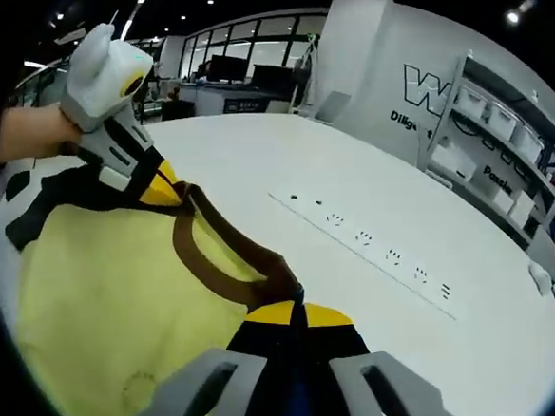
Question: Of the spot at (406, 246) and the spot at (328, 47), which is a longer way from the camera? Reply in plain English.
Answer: The spot at (328, 47) is deeper.

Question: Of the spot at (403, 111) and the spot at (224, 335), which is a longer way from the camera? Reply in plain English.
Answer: The spot at (403, 111) is deeper.

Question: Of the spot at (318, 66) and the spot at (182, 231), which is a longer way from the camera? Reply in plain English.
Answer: The spot at (318, 66) is deeper.

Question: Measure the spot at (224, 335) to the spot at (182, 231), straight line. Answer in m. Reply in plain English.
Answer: About 0.103 metres.

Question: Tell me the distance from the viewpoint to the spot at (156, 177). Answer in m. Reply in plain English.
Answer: Estimated at 0.174 metres.

